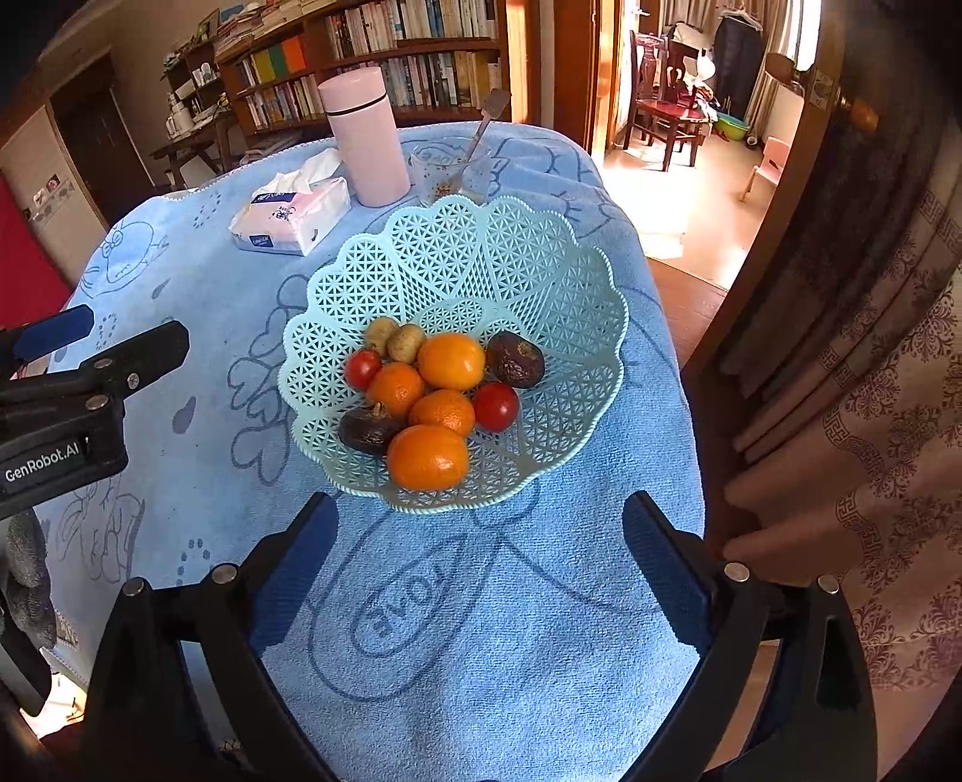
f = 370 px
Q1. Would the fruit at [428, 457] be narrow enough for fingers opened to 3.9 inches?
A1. yes

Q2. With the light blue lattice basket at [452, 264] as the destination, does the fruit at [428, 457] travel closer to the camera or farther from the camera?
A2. farther

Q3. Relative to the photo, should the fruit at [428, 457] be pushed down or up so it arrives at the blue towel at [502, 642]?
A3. down

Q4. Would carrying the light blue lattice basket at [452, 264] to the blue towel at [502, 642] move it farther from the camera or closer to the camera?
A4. closer

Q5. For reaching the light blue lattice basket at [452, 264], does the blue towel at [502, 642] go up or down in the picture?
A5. up

